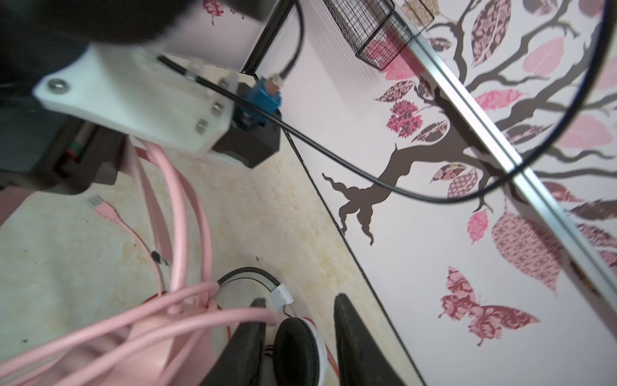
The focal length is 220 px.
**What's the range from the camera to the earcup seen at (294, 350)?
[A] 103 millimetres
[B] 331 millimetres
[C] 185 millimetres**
B

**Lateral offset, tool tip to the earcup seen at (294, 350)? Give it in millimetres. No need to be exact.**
Left by 5 millimetres.

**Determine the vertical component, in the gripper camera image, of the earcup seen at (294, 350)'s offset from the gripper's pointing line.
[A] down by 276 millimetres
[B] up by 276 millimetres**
A

